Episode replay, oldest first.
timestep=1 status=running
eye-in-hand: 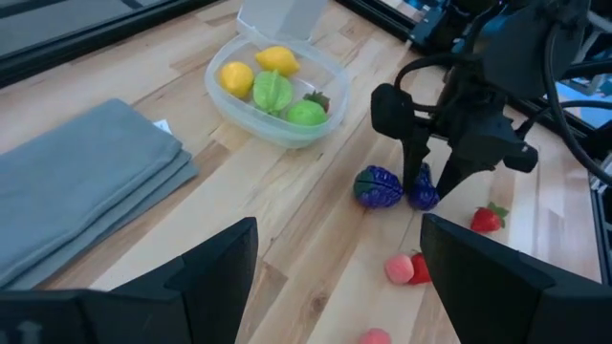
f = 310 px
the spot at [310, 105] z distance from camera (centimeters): 37.7
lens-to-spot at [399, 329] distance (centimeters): 30.4
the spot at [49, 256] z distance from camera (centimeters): 24.5
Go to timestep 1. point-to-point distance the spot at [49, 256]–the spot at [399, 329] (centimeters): 31.5
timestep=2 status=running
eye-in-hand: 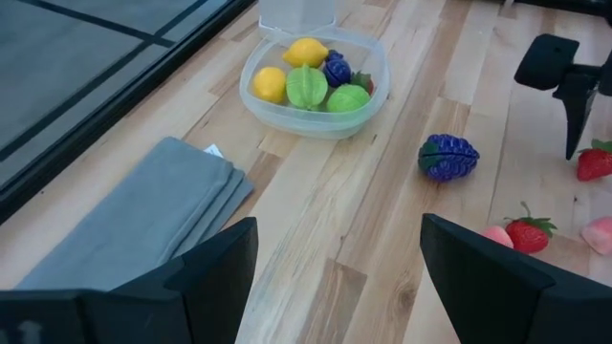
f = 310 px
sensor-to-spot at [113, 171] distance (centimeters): 35.3
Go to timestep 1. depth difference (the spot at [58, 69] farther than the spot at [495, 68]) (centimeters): 11.6
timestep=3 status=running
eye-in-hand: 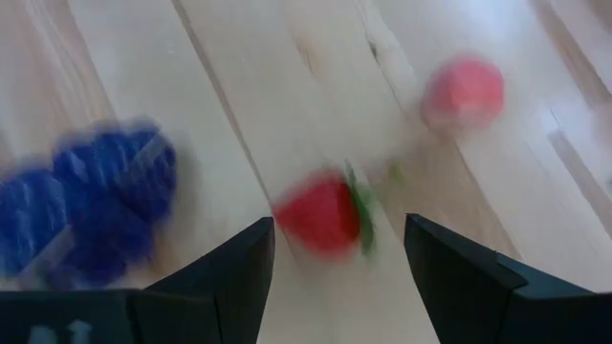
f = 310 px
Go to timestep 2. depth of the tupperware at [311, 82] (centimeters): 36.5
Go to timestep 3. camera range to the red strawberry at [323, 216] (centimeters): 11.6
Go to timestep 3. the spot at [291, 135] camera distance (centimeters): 14.0
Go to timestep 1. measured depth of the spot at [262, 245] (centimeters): 31.2
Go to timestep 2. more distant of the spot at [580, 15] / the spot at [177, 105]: spot at [580, 15]
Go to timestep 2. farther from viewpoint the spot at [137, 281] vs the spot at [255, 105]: spot at [255, 105]
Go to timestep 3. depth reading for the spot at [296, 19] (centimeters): 15.1
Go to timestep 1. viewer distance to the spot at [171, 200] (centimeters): 31.0
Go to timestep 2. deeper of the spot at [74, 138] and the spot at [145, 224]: spot at [74, 138]
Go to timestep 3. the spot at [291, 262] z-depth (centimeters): 13.1
